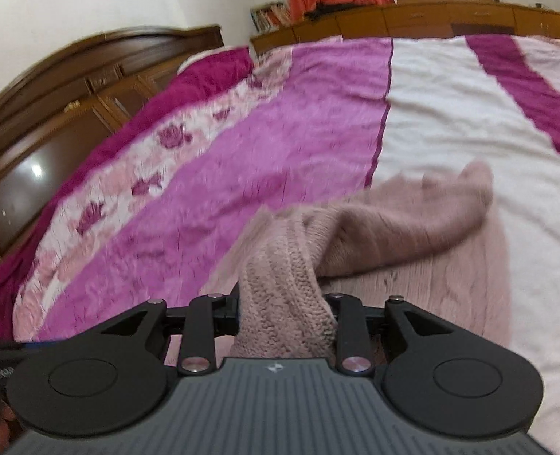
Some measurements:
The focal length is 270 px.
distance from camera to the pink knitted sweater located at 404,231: 16.5 centimeters.
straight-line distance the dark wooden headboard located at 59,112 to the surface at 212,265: 110.3 centimeters.
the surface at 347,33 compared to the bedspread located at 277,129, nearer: The bedspread located at 277,129.
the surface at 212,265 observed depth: 29.5 centimeters.
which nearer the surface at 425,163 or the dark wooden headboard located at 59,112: The surface at 425,163.
